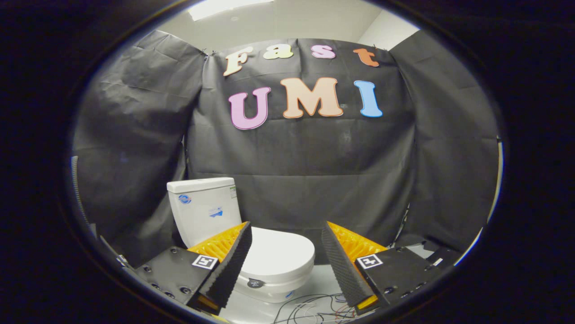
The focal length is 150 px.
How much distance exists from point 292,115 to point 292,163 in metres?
0.299

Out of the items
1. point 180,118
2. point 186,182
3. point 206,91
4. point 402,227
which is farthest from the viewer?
point 206,91

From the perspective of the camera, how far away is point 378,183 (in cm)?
70.3

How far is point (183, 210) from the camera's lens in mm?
405

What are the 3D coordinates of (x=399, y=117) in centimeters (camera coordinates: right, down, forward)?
(63.8, -34.4, 65.0)

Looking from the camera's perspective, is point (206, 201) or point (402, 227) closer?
point (206, 201)

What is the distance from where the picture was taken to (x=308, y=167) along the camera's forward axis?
2.537 ft

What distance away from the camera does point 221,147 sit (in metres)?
0.856

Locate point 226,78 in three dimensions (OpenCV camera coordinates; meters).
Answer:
(-0.475, -0.742, 0.806)

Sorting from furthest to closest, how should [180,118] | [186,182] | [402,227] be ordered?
[180,118]
[402,227]
[186,182]

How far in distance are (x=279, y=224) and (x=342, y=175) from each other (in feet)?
1.550

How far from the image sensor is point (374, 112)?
672 millimetres

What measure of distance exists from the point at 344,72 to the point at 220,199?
3.431 ft

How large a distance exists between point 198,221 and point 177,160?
2.064 ft

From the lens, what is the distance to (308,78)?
2.300 feet

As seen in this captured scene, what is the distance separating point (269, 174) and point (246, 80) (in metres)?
0.726

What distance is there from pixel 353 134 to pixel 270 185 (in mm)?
555

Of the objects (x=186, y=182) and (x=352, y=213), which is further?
(x=352, y=213)

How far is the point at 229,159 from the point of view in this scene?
33.52 inches

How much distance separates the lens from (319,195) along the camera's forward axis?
765mm

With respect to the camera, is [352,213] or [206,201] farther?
[352,213]

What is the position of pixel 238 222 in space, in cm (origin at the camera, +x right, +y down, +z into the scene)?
(-27.5, 32.3, 67.9)

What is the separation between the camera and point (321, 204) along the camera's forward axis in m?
0.764
